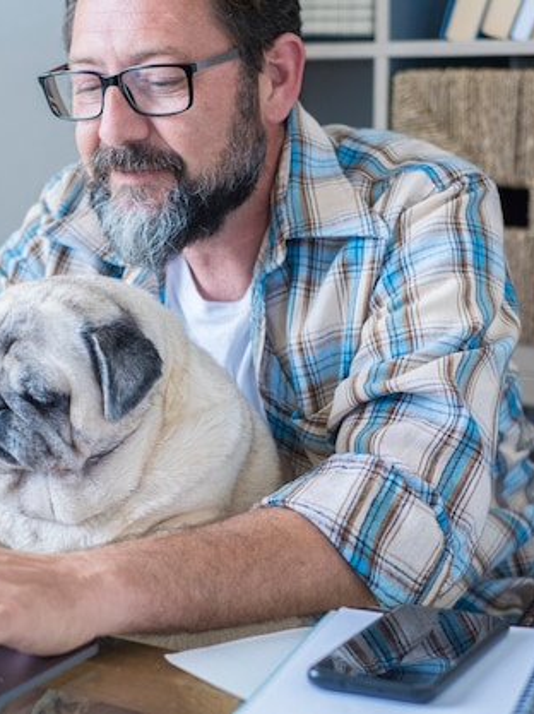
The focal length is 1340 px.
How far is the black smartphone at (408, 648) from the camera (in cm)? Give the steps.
Edge pixels: (308, 678), (508, 623)
True span across the line of sight ≈ 13.5 cm
Span in pixels = √((508 − 308)² + (678 − 623)²) = 207 px
Distance from the camera = focal length × true span / span in pixels = 1340 × 13.5 / 207 = 87.4 cm
